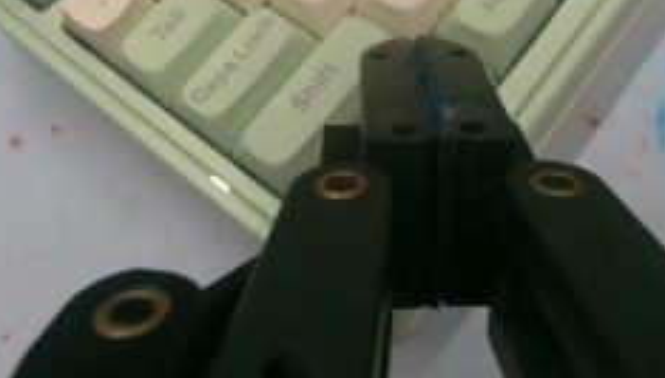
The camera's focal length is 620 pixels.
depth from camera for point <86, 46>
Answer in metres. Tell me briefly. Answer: The camera is 0.149 m from point <86, 46>.
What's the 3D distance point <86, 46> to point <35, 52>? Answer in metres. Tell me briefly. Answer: They're about 0.014 m apart.
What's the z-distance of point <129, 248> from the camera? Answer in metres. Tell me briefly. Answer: Depth: 0.159 m.
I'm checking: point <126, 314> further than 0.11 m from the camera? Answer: no
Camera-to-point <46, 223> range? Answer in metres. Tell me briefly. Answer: Its depth is about 0.167 m.
